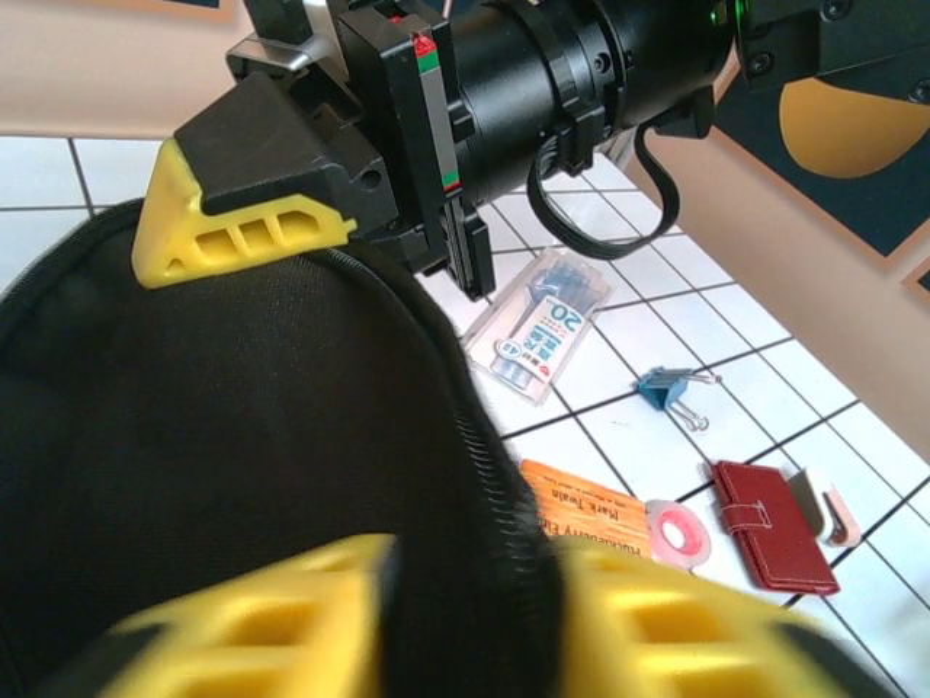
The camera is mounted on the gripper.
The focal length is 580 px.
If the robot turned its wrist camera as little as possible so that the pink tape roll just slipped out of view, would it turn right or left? Left
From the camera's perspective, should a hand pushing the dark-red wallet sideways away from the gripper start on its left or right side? Left
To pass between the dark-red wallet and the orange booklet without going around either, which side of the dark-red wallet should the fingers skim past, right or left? Left
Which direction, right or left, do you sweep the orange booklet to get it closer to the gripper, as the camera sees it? Left
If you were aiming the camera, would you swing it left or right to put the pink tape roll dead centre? Right
